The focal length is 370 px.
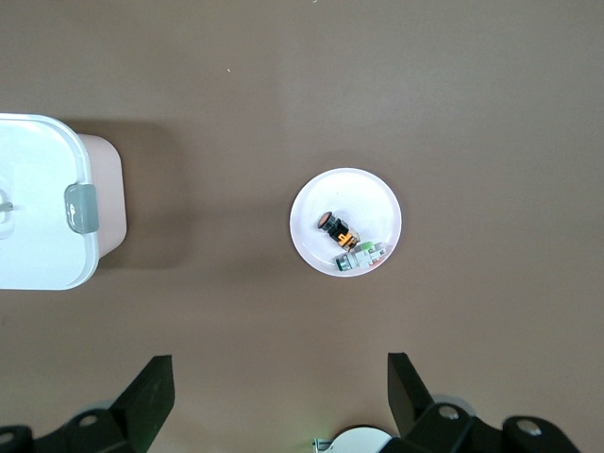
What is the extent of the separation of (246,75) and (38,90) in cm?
34.9

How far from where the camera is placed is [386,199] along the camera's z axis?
60.4 cm

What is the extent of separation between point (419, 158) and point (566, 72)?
0.25 meters

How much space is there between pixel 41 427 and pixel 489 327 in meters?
0.91

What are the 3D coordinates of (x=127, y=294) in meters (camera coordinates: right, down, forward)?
(-0.326, 0.124, 0.672)

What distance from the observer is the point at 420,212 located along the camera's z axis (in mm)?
614

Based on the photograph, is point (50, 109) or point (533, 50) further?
point (50, 109)

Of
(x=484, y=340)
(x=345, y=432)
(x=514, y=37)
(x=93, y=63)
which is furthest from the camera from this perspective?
(x=345, y=432)

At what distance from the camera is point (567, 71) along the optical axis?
556 millimetres

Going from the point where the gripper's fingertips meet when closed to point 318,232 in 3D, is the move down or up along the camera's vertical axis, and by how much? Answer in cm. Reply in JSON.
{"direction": "up", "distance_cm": 5.2}

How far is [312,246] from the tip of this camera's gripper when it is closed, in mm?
464

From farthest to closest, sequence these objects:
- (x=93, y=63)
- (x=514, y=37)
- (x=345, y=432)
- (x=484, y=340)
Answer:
(x=345, y=432), (x=484, y=340), (x=93, y=63), (x=514, y=37)

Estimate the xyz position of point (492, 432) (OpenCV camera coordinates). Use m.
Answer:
(0.053, 0.058, 0.102)

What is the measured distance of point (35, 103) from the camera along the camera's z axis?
1.979 ft

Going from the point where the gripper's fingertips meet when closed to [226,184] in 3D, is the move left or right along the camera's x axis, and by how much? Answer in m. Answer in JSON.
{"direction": "left", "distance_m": 0.120}

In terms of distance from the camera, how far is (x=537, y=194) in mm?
598

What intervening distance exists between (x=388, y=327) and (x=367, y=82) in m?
0.42

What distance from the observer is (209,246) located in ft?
2.12

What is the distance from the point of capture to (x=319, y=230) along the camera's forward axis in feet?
2.04

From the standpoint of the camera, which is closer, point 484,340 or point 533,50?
point 533,50

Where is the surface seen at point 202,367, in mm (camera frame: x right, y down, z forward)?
(-195, 268, 697)

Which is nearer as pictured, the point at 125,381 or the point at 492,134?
the point at 492,134

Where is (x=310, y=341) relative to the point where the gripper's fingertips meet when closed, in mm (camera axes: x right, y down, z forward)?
(21, 149, 511)

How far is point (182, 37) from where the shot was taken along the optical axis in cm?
57.2

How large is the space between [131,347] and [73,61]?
20.19 inches

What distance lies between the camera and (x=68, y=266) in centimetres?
49.8
